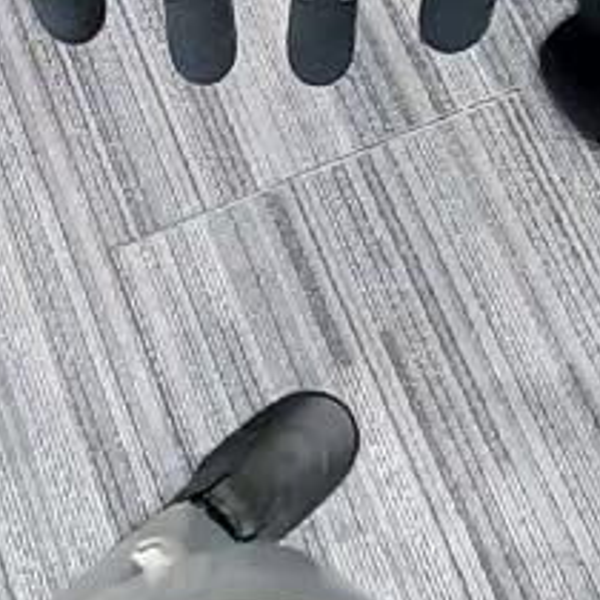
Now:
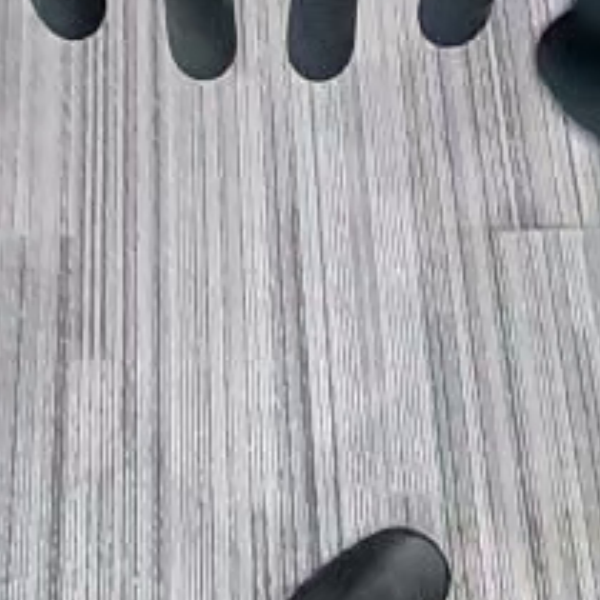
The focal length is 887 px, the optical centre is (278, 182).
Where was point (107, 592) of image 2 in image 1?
out of view
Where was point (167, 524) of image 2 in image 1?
out of view
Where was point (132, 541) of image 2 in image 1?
out of view
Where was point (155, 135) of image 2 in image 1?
out of view
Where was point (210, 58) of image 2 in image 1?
on the gripper
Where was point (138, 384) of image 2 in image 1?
out of view
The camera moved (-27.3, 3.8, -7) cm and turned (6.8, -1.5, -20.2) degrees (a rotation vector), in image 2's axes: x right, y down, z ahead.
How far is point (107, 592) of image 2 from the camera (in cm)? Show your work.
Match in image 1: out of view, so can't triangulate
Depth ≈ 53.7 cm
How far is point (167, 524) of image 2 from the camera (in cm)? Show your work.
Match in image 1: out of view, so can't triangulate
Depth ≈ 55.1 cm
